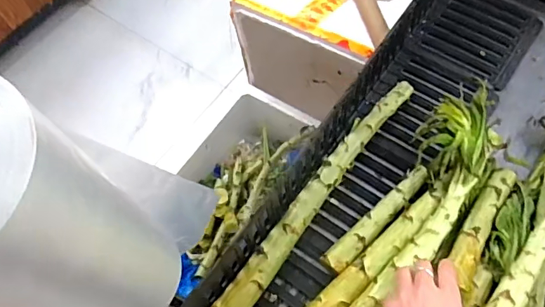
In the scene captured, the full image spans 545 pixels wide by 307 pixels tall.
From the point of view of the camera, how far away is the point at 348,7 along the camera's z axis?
3.461ft

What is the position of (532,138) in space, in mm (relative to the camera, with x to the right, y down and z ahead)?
(391, -22, 695)

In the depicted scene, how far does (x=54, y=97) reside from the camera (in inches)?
69.88

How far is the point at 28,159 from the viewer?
21.1 centimetres

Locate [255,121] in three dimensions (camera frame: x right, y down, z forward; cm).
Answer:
(-5.0, -9.6, 140.1)

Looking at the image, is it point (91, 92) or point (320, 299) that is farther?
point (91, 92)

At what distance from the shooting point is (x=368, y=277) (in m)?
0.57

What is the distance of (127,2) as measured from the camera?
2.05 meters

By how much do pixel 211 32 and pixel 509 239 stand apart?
1716 mm

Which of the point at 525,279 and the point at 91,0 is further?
the point at 91,0

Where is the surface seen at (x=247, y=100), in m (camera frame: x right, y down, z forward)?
(-0.072, -0.153, 1.359)

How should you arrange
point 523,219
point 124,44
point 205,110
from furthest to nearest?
point 124,44 > point 205,110 > point 523,219

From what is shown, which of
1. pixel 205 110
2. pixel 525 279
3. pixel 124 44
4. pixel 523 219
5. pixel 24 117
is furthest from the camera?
pixel 124 44

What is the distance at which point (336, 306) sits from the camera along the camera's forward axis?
0.56 meters

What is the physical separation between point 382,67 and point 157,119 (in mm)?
1126

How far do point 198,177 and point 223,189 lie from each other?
0.289 feet

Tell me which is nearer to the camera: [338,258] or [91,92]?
[338,258]

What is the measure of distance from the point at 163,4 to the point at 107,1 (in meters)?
0.23

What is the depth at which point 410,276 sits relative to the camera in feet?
1.66

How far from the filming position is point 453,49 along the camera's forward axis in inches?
30.45

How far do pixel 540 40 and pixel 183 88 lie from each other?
4.198 ft

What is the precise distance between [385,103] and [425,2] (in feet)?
0.72

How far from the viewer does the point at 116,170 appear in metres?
0.43
